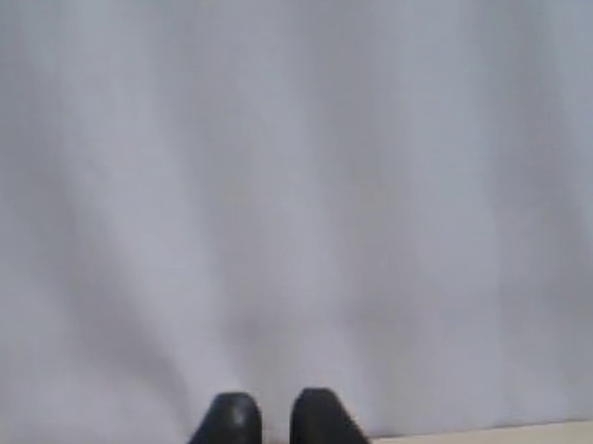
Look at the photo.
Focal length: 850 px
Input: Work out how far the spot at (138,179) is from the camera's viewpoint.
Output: roughly 26.6 inches
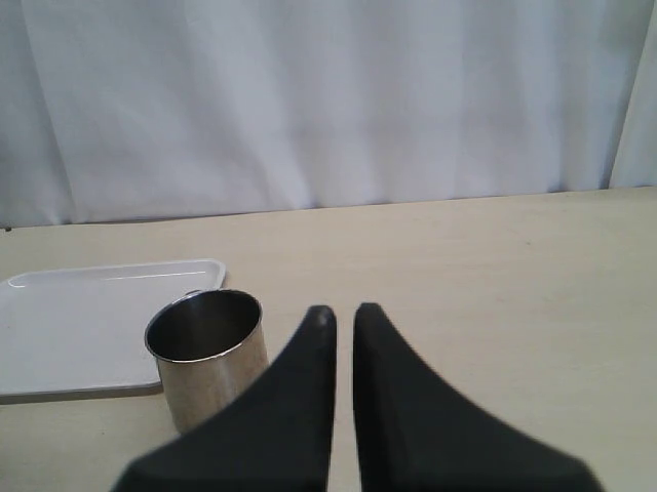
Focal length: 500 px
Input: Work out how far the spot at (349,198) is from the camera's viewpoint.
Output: roughly 28.2 inches
